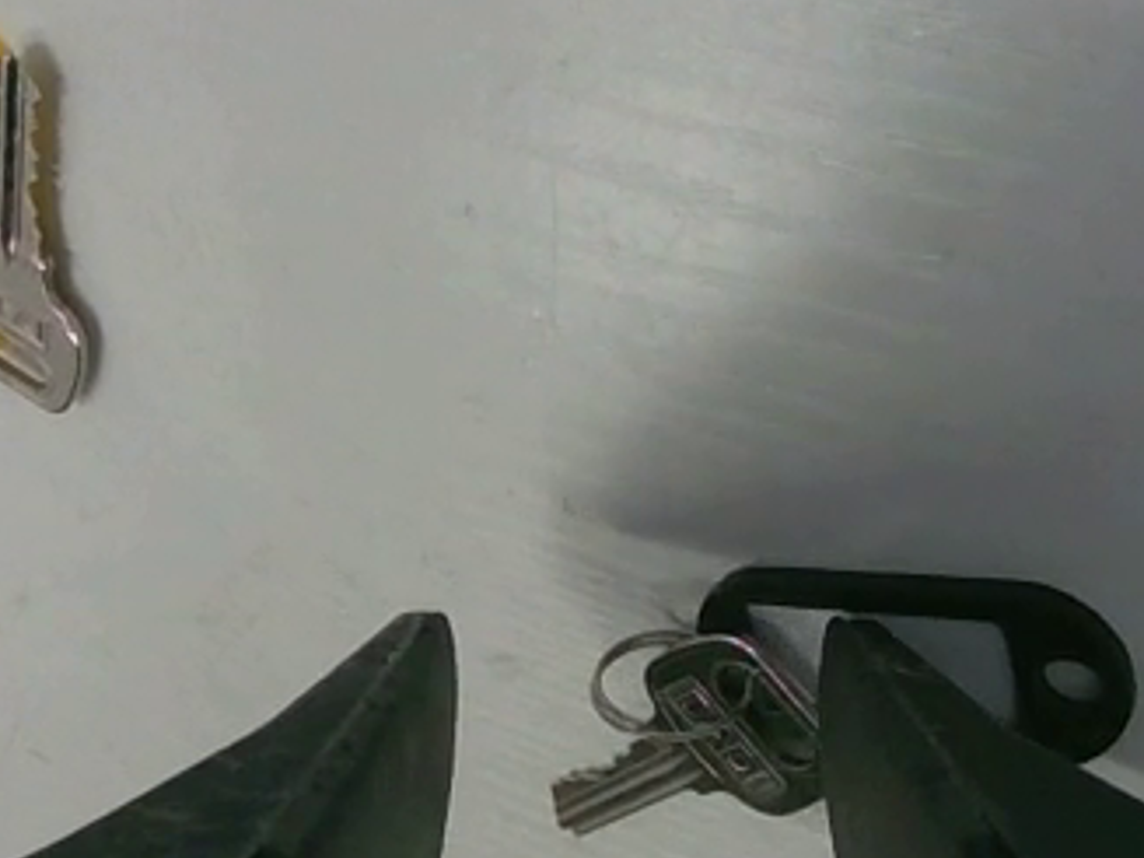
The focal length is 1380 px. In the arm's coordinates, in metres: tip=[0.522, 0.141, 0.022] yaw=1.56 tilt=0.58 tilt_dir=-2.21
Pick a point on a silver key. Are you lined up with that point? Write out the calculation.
Silver key: pixel (732, 723)
Spot straight below the gripper: (687, 578)
Offset right in the picture ≈ 0.007 m
Offset up in the picture ≈ -0.016 m
Picture right, in the arm's axes = (cos(yaw), sin(yaw)) = (cos(1.56), sin(1.56)) = (0.011, 1.000)
Picture up, in the arm's axes = (-sin(yaw), cos(yaw)) = (-1.000, 0.011)
Move = offset right · picture right + offset up · picture up = 0.007 · (0.011, 1.000) + (-0.016) · (-1.000, 0.011) = (0.016, 0.007) m
Target = tip + move = (0.522, 0.141) + (0.016, 0.007) = (0.538, 0.148) m
Length of the move = √(0.016² + 0.007²) = 0.017 m
Lined up (within 0.02 m)? 0.017 < 0.02, so yes
